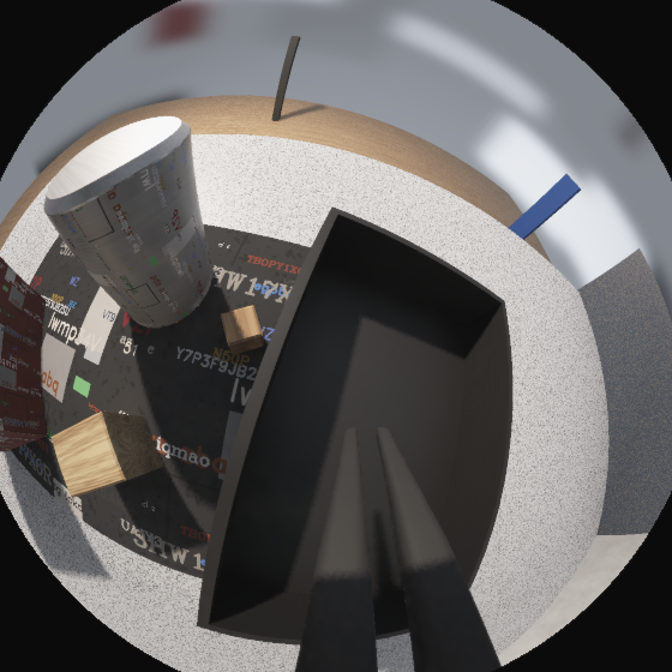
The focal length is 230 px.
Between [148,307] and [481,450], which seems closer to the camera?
[148,307]

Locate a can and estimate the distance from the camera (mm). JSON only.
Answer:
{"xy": [139, 220], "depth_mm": 55}

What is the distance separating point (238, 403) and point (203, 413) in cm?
2.3

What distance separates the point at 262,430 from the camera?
0.395ft

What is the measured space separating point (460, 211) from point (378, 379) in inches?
13.10

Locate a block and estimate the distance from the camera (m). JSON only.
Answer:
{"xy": [243, 330], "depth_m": 0.120}

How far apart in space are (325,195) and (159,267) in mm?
193

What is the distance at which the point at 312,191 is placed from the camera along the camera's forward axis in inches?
8.34

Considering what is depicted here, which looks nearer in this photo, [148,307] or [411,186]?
[148,307]

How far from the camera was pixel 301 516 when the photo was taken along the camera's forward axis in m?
0.106

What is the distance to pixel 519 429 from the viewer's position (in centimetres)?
18.3

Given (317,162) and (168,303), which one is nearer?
(168,303)

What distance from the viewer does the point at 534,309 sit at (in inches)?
11.08

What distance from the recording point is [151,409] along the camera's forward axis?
0.344ft

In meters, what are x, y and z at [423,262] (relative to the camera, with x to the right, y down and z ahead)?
(0.061, -0.052, 0.148)

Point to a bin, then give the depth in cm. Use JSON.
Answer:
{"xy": [363, 373], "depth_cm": 15.1}

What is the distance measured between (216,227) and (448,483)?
280 millimetres

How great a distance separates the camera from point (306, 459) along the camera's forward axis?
0.121m

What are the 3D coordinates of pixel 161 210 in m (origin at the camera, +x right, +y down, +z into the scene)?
(-0.068, -0.049, 0.062)

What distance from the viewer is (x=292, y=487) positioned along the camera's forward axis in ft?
0.368
